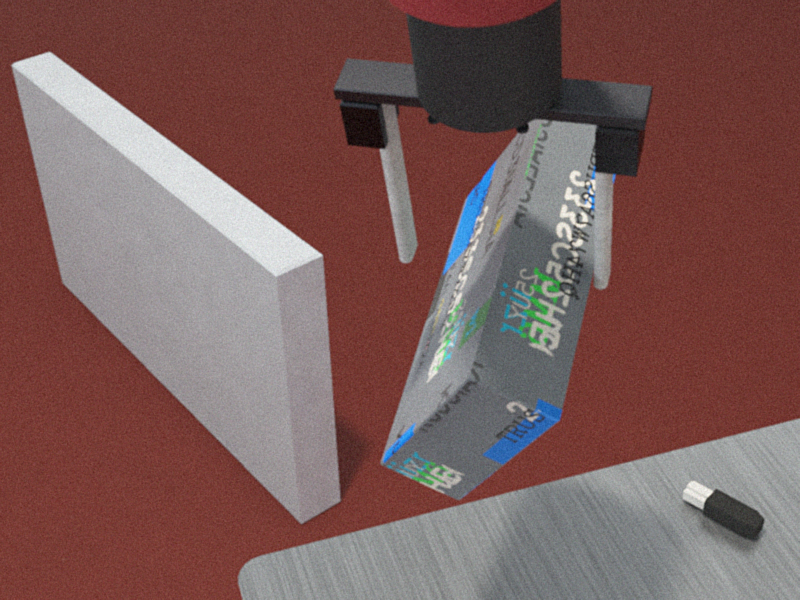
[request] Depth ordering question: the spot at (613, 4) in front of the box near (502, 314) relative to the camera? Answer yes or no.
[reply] no
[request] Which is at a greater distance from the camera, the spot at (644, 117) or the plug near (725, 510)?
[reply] the plug near (725, 510)
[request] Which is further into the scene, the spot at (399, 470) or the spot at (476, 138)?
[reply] the spot at (476, 138)
